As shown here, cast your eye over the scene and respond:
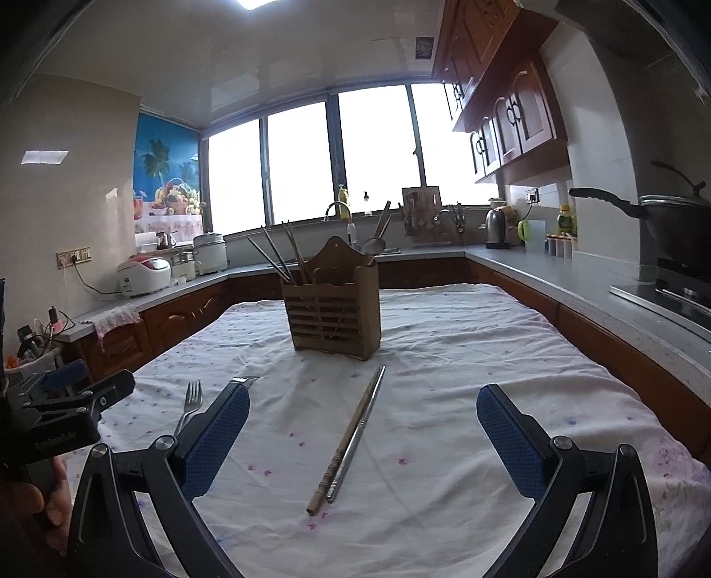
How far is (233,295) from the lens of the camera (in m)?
1.63

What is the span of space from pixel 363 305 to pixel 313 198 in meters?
2.01

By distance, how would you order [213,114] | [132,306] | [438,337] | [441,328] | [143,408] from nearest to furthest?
[143,408] < [438,337] < [441,328] < [132,306] < [213,114]

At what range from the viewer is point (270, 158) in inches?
83.05

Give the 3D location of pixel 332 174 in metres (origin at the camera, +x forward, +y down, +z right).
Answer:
(2.075, -1.066, -0.239)

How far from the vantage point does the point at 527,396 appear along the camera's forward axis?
25.2 centimetres

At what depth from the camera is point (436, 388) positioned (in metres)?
0.31

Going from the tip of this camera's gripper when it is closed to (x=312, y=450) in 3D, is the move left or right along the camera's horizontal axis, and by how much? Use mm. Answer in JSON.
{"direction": "left", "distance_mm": 47}

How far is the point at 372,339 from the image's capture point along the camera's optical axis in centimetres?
42.7

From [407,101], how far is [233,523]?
257.4 centimetres

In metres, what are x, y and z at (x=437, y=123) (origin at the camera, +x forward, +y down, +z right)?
(1.847, -1.500, 0.634)

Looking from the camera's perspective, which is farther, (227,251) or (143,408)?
(227,251)

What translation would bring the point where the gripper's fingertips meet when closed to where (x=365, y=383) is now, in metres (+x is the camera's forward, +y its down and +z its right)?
(0.215, 0.065, 0.004)

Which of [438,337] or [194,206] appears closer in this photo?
[438,337]

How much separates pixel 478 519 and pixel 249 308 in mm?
795

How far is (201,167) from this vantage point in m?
2.10

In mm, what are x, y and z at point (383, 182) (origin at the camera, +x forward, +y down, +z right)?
(2048, -984, 179)

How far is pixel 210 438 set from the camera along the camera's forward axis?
0.07m

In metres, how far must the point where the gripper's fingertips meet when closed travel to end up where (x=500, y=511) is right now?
0.14

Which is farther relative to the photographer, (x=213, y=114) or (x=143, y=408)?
(x=213, y=114)

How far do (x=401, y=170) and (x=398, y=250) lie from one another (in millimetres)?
754

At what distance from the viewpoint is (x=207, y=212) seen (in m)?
2.23

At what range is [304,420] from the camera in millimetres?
277

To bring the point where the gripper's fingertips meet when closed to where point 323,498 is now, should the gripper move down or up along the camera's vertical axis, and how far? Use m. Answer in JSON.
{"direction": "down", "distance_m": 0.113}

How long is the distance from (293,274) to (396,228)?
5.359 ft

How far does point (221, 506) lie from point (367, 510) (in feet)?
0.39

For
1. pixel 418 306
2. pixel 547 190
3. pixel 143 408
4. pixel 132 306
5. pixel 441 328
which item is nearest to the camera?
pixel 143 408
